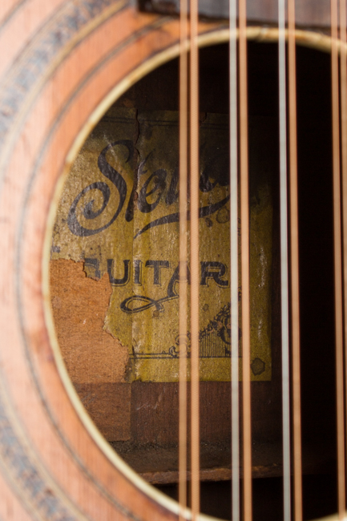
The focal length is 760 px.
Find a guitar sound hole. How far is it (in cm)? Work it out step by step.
Location: (143, 279)
Edge pixels: (201, 51), (207, 513)
Size in pixels = sqrt((207 - 201)^2 + (513 - 51)^2) = 462 px
Physical size: about 10.2 cm
Depth = focal length * physical size / size in pixels = 760 * 10.2 / 462 = 16.8 cm
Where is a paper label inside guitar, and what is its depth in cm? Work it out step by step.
Location: (147, 243)
Edge pixels: (109, 111), (219, 380)
Size in pixels = sqrt((219 - 109)^2 + (380 - 111)^2) = 291 px
Physical size: about 6.4 cm
Depth = focal length * physical size / size in pixels = 760 * 6.4 / 291 = 16.7 cm
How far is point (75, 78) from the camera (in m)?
0.109
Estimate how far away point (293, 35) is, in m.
0.114
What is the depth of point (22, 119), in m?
0.107
